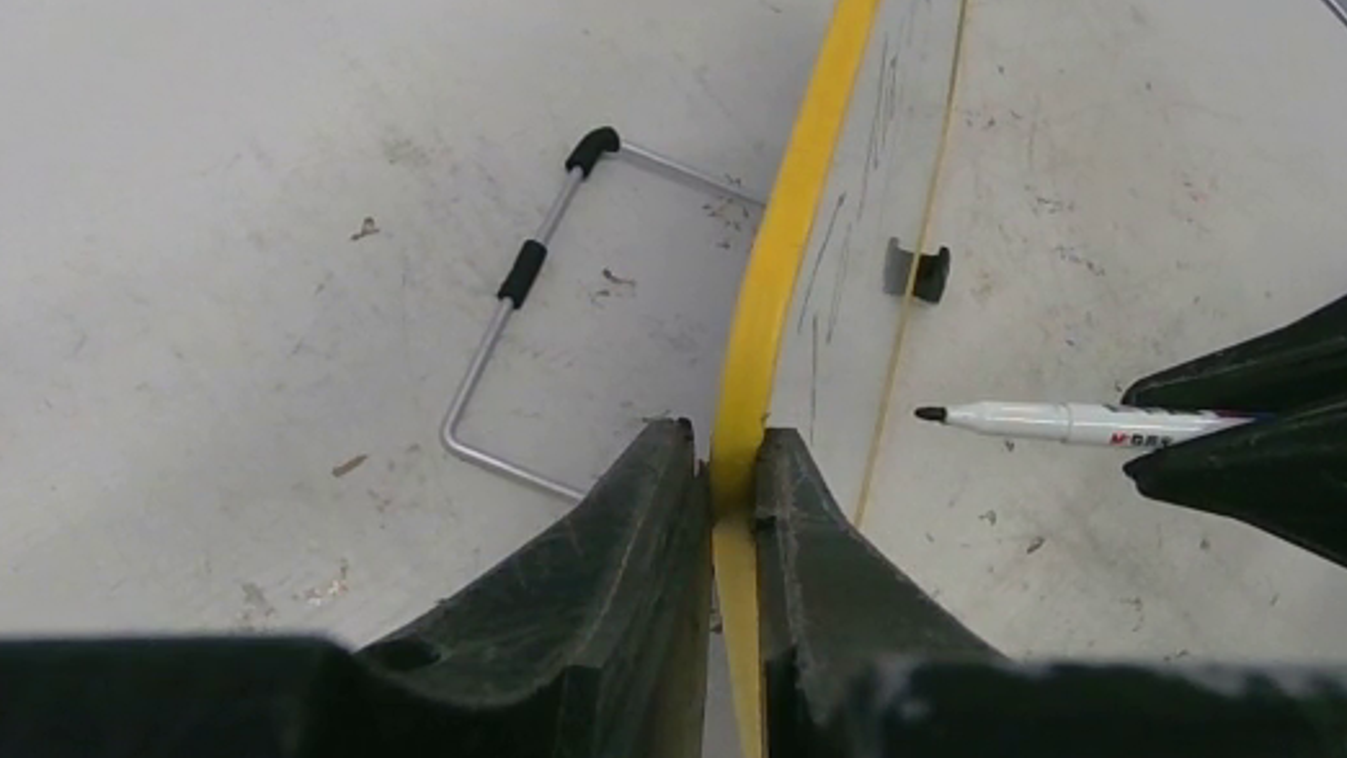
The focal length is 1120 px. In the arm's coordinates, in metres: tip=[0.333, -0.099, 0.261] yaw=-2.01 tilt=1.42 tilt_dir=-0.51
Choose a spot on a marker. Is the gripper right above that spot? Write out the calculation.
Marker: at (1131, 429)
Going straight down, the gripper lands at: (727, 447)
Gap right in the picture ≈ 0.123 m
Gap up in the picture ≈ 0.049 m
Picture right, in the arm's axes = (cos(yaw), sin(yaw)) = (cos(-2.01), sin(-2.01)) = (-0.425, -0.905)
Picture up, in the arm's axes = (-sin(yaw), cos(yaw)) = (0.905, -0.425)
Move = gap right · picture right + gap up · picture up = 0.123 · (-0.425, -0.905) + 0.049 · (0.905, -0.425) = (-0.008, -0.132) m
Goal = tip + move = (0.333, -0.099) + (-0.008, -0.132) = (0.325, -0.231) m
Length of the move = √((-0.008)² + (-0.132)²) = 0.132 m
Lined up (within 0.02 m)? 0.132 ≥ 0.02, so no
